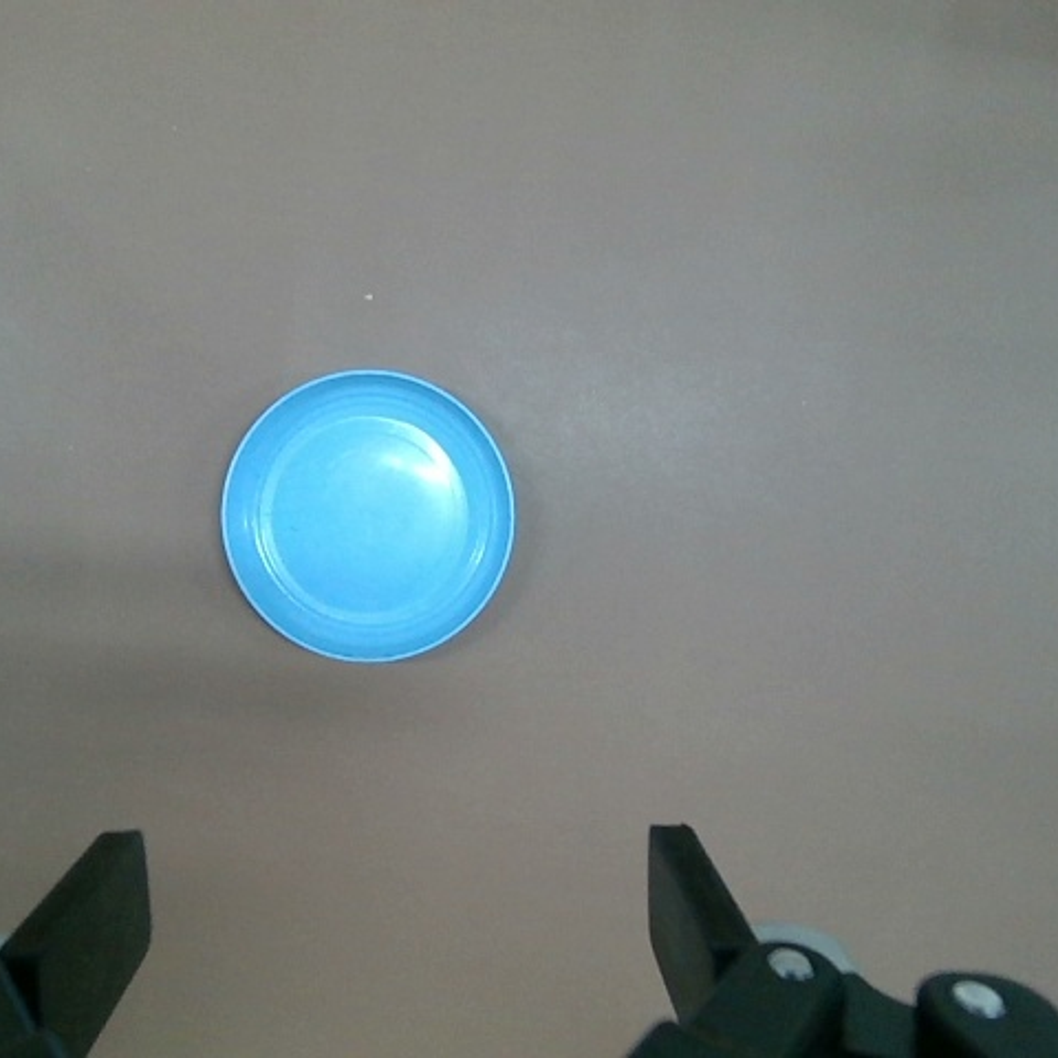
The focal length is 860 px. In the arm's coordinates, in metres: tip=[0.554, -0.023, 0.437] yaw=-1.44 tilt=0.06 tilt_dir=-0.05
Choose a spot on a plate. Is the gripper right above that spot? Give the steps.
Plate: at (369, 490)
Going straight down, the gripper lands at: (427, 584)
Gap right in the picture: about -0.039 m
Gap up in the picture: about 0.067 m
Picture right, in the arm's axes = (cos(yaw), sin(yaw)) = (cos(-1.44), sin(-1.44)) = (0.130, -0.991)
Picture up, in the arm's axes = (-sin(yaw), cos(yaw)) = (0.991, 0.130)
Move = gap right * picture right + gap up * picture up = -0.039 * (0.130, -0.991) + 0.067 * (0.991, 0.130) = (0.061, 0.047) m
Target = tip + move = (0.554, -0.023) + (0.061, 0.047) = (0.615, 0.024) m
Length of the move = sqrt(0.061^2 + 0.047^2) = 0.077 m
Lined up (within 0.02 m)? 0.077 >= 0.02, so no
